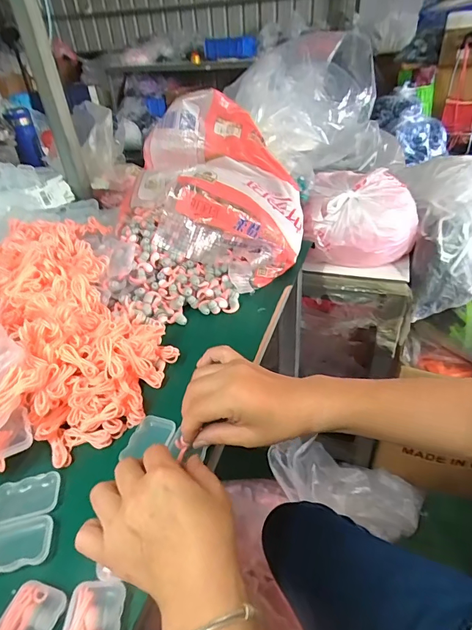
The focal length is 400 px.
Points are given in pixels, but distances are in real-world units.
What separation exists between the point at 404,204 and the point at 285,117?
362 mm

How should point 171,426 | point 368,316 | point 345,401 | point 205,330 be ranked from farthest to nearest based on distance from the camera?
point 368,316 > point 205,330 > point 171,426 > point 345,401

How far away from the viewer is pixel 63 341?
41.4 cm

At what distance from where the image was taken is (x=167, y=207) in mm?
608

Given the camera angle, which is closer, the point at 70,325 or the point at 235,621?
the point at 235,621

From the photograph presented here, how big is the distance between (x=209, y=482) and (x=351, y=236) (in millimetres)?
525

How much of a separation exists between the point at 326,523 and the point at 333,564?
0.075m

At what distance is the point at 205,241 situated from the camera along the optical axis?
0.573 metres

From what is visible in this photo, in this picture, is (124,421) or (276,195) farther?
(276,195)

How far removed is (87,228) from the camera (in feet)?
2.052

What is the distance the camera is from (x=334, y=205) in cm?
69.8

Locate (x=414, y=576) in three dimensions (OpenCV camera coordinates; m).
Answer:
(0.192, 0.281, 0.425)

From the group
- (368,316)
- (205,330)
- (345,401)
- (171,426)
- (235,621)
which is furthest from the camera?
(368,316)

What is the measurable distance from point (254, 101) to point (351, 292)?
1.710ft

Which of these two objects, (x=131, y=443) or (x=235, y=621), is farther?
(x=131, y=443)

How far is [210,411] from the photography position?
32.3 centimetres

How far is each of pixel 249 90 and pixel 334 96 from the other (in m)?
0.195

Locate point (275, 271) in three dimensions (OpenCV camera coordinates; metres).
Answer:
(0.058, -0.063, 0.582)

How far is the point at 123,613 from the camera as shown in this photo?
0.875 feet

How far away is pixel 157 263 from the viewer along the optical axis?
0.563m

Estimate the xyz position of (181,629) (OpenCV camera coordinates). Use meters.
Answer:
(-0.030, 0.173, 0.219)

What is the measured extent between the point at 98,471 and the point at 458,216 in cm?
71.4

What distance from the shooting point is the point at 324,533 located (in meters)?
0.501
